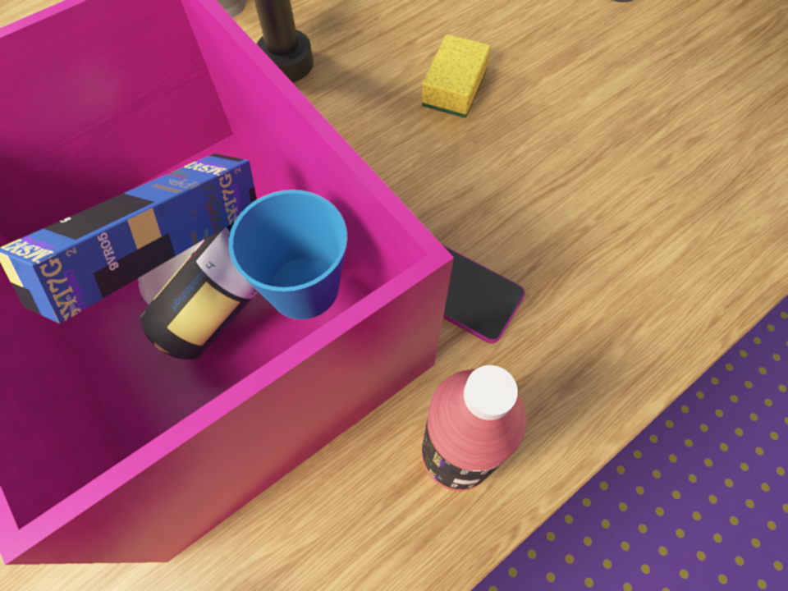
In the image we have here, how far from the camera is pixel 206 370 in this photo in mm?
553

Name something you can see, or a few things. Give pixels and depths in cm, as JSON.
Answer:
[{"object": "bottle", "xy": [472, 427], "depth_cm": 34.6}, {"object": "cup", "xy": [291, 251], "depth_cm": 48.5}]

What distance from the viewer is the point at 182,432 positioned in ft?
1.020

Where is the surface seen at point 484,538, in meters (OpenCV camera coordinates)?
(0.081, 0.216, 0.487)

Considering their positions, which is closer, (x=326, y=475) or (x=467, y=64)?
(x=326, y=475)

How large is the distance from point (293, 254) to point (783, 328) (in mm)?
1382

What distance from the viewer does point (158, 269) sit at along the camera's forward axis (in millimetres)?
590

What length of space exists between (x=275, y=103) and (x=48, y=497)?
1.076 feet

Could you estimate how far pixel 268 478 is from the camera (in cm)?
48.1

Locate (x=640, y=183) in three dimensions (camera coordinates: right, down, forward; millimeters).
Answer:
(294, -133, 652)

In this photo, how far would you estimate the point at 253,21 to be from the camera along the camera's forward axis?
0.782 meters

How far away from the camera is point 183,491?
368 mm

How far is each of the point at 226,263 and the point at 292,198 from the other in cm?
8.8

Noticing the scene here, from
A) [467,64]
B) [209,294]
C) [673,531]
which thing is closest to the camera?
[209,294]

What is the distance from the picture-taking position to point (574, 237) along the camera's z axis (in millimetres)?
620

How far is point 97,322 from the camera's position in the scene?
1.896 feet

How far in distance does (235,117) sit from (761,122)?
0.648 meters

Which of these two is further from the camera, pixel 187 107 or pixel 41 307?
pixel 187 107
